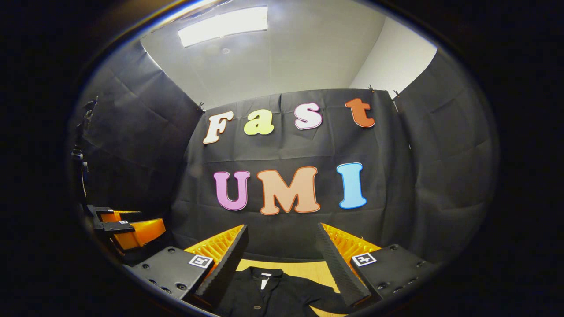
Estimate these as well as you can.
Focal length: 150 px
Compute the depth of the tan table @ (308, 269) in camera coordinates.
58.8 cm
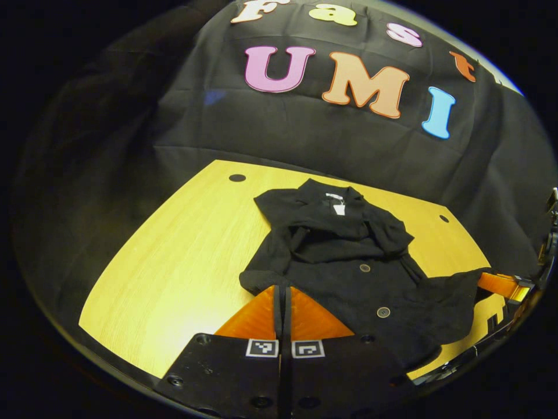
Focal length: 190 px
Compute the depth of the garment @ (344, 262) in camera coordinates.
29.5 cm
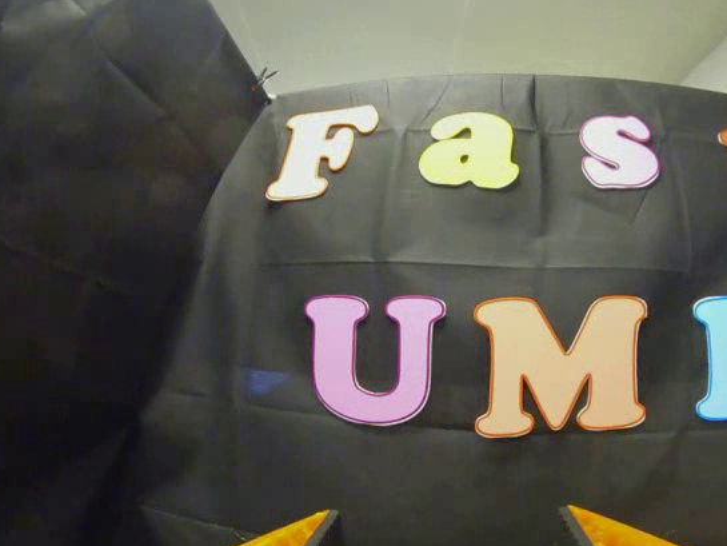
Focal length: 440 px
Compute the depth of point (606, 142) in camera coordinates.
78.6 cm
